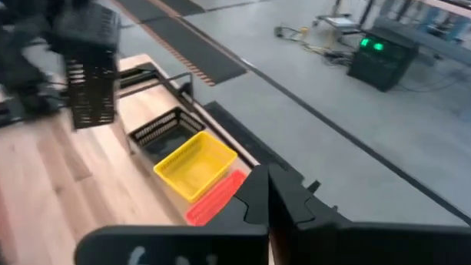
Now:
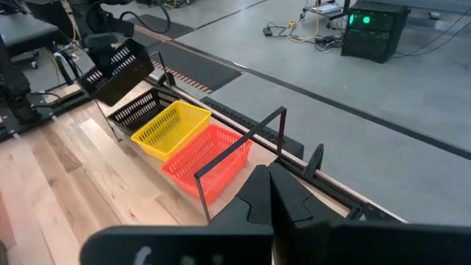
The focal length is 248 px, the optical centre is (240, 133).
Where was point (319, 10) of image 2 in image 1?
[334, 22]
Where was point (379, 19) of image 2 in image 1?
[390, 50]
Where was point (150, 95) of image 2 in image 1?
[173, 114]
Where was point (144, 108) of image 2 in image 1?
[165, 126]
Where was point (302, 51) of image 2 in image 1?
[309, 60]
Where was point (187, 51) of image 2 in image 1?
[195, 33]
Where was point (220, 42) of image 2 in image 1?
[230, 32]
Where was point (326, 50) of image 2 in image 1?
[332, 65]
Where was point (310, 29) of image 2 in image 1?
[321, 40]
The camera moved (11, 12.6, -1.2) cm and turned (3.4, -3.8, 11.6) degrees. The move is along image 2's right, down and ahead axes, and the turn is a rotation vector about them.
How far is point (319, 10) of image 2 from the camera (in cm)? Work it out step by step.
In image 1: (334, 22)
Lens distortion: small
With the camera's turn undone = (334, 22) rotated by (-3.4, 3.8, -11.6) degrees = (327, 19)
Disparity in y = 19 - 10 = 9 px, too small to triangulate
Depth by eye: about 347.1 cm
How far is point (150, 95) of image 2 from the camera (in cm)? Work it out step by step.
In image 1: (173, 114)
Lens distortion: small
With the camera's turn undone = (173, 114) rotated by (-3.4, 3.8, -11.6) degrees = (189, 141)
Disparity in y = 141 - 95 = 46 px
Pixels from centre = 141 - 133 = 8 px
Depth = (focal length * move down - pixels from centre * move ahead) / disparity = (248 * 12.6 - 8 * (-1.2)) / 46 = (3124.8 - (-9.6)) / 46 = 3134.4 / 46 = 68.1 cm
